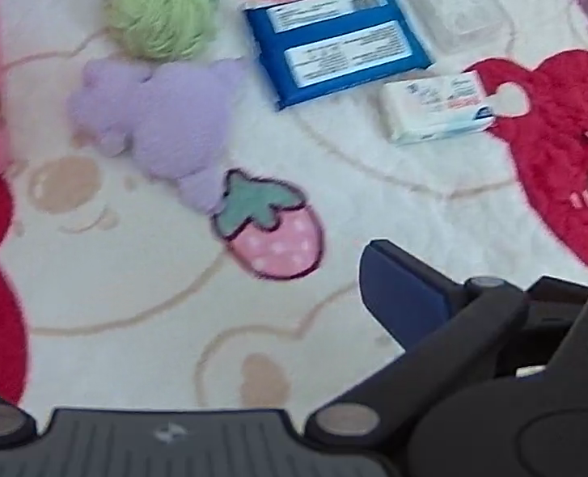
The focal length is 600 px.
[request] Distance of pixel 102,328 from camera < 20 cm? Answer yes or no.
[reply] No
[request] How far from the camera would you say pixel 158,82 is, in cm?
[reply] It's about 36.2 cm away.
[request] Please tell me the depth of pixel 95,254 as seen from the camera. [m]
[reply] It's about 0.353 m away.
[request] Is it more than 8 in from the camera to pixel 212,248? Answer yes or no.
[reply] Yes
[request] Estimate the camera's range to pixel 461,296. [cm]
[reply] 10.7 cm from the camera.
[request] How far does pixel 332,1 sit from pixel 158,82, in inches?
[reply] They're about 6.0 in apart.
